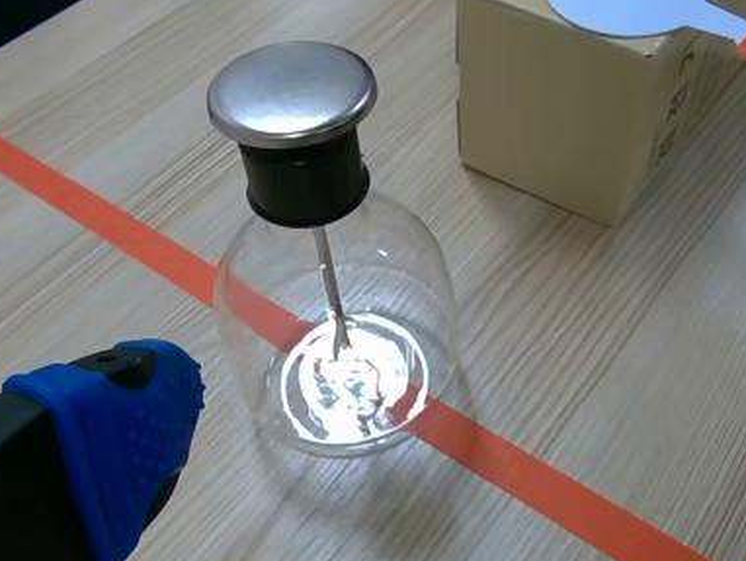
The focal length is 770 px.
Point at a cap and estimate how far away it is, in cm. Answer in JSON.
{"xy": [290, 102], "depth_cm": 21.7}
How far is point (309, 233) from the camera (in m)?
0.250
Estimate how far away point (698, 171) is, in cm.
41.4
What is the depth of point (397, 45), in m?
0.493
